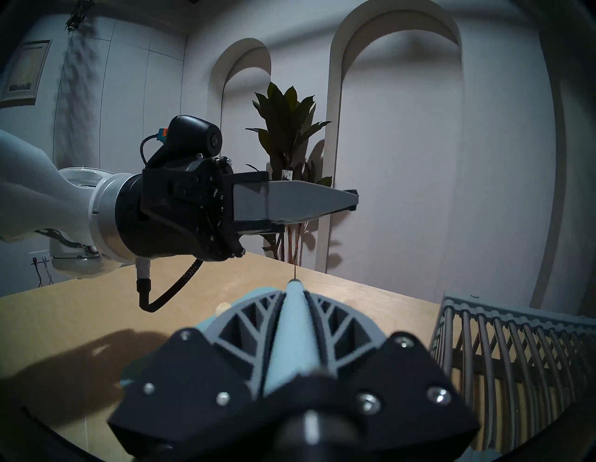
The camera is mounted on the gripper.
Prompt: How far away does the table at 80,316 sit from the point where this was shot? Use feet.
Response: about 0.9 ft

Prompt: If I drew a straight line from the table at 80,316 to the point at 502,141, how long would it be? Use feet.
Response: about 5.3 ft

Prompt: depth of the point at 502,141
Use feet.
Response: about 3.0 ft

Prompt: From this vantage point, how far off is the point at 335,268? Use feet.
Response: about 5.8 ft

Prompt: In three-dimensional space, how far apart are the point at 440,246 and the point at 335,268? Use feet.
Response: about 2.5 ft

